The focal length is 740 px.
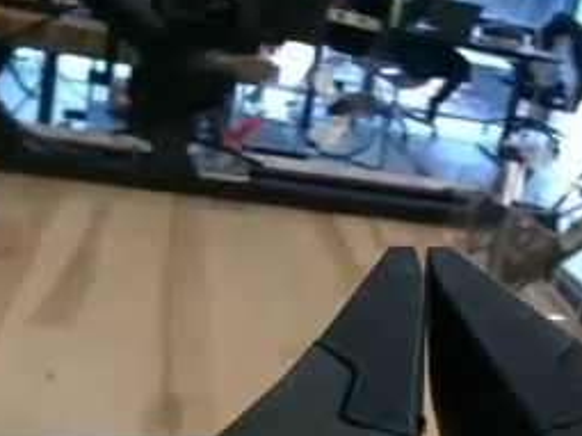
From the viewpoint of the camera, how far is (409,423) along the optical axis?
6.3cm

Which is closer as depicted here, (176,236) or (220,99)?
(176,236)

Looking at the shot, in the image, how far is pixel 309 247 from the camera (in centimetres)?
68.6

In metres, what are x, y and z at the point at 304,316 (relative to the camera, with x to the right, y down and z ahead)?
(0.012, 0.071, 0.559)

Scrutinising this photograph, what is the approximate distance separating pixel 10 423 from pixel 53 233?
248 millimetres

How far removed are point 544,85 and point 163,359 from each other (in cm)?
486.9

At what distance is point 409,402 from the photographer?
0.213 feet

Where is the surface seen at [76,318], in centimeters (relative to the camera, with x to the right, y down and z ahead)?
(-13.7, 6.4, 50.4)

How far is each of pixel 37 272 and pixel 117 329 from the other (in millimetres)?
95

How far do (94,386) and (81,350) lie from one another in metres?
0.04

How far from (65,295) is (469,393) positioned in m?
0.48

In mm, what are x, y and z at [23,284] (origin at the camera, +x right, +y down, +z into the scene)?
(-182, 44, 535)

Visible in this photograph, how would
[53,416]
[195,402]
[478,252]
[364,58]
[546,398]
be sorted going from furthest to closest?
[478,252] → [364,58] → [195,402] → [53,416] → [546,398]

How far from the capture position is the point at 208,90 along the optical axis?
28.85 inches

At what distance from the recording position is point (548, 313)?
626mm

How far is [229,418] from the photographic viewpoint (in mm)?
429

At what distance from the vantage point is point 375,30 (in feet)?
2.03

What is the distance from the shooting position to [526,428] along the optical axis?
61mm

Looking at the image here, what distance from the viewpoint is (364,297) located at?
8.6 centimetres

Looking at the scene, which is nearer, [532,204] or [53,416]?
[53,416]

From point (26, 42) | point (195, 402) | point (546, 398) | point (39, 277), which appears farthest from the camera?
point (26, 42)

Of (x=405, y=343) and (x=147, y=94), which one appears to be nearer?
(x=405, y=343)

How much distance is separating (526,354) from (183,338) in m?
0.44
